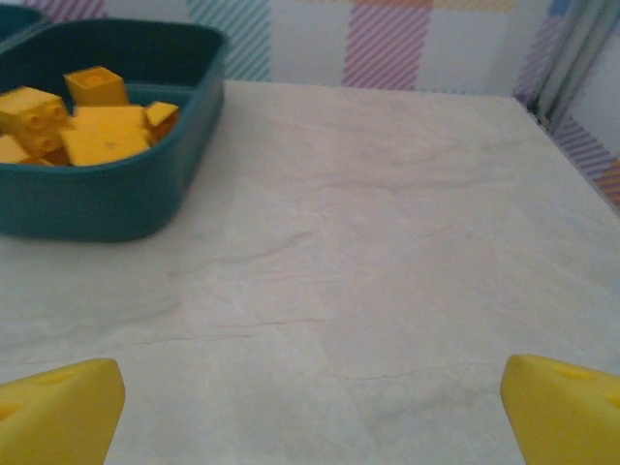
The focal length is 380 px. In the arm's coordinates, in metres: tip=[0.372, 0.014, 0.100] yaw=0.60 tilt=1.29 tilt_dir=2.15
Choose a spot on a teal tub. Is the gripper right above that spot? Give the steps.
Teal tub: at (107, 200)
Where the gripper would land: below the image
Error right in the image ≈ -0.109 m
Error up in the image ≈ 0.122 m
Image right, in the arm's axes = (cos(yaw), sin(yaw)) = (cos(0.60), sin(0.60)) = (0.825, 0.565)
Image up, in the arm's axes = (-sin(yaw), cos(yaw)) = (-0.565, 0.825)
Move = error right × image right + error up × image up = -0.109 × (0.825, 0.565) + 0.122 × (-0.565, 0.825) = (-0.159, 0.039) m
New position = tip + move = (0.372, 0.014) + (-0.159, 0.039) = (0.213, 0.053) m
Distance to move = √((-0.159)² + 0.039²) = 0.164 m
Lined up (within 0.02 m)? 0.164 ≥ 0.02, so no
